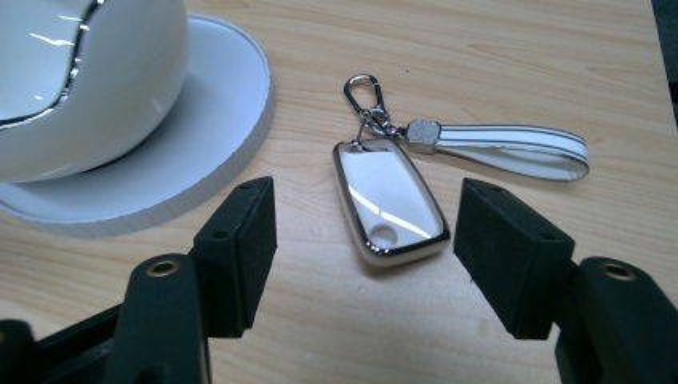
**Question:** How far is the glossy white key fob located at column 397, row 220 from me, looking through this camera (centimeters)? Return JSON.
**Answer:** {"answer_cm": 15.4}

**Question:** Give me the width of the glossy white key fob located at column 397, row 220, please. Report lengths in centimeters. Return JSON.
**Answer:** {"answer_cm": 4.0}

